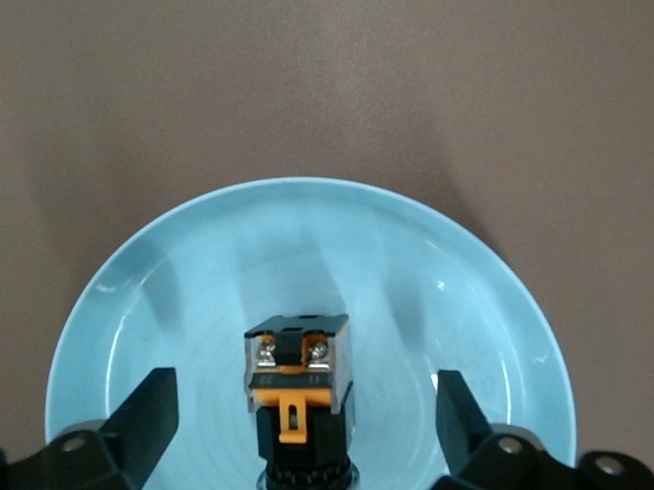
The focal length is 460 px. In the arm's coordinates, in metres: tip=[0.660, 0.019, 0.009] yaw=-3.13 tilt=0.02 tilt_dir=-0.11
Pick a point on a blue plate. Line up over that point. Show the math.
Blue plate: pixel (249, 253)
Where the gripper would land: (306, 396)
Error right in the image ≈ -0.021 m
Error up in the image ≈ 0.051 m
Image right, in the arm's axes = (cos(yaw), sin(yaw)) = (cos(-3.13), sin(-3.13)) = (-1.000, -0.012)
Image up, in the arm's axes = (-sin(yaw), cos(yaw)) = (0.012, -1.000)
Move = error right × image right + error up × image up = -0.021 × (-1.000, -0.012) + 0.051 × (0.012, -1.000) = (0.022, -0.051) m
Goal = tip + move = (0.660, 0.019) + (0.022, -0.051) = (0.682, -0.032) m
Distance to move = √(0.022² + (-0.051)²) = 0.056 m
Lined up before moving (within 0.02 m)? 0.056 ≥ 0.02, so no
